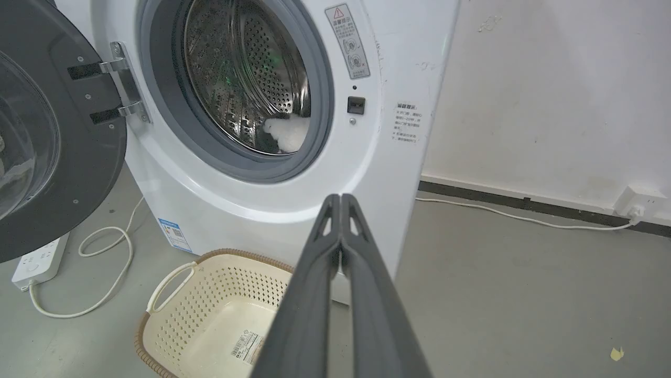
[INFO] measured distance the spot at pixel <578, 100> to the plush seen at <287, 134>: 77 centimetres
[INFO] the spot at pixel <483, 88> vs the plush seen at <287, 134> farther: the spot at pixel <483, 88>
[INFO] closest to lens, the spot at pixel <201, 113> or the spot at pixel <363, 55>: the spot at pixel <363, 55>
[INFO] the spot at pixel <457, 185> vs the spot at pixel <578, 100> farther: the spot at pixel <457, 185>
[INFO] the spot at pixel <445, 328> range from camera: 57 centimetres
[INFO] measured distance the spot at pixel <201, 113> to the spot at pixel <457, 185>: 82 centimetres
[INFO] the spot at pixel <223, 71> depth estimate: 58 centimetres
